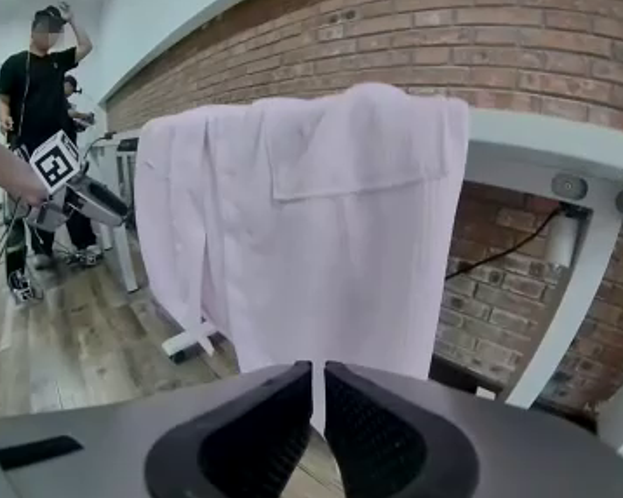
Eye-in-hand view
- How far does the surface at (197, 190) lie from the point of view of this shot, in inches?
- 12.2 in
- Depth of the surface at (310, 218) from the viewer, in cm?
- 19.0 cm
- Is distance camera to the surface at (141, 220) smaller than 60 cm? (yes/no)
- yes
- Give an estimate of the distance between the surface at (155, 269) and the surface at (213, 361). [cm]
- 56.4 cm
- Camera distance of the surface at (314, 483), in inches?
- 20.8 in
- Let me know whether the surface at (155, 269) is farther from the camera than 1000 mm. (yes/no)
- no
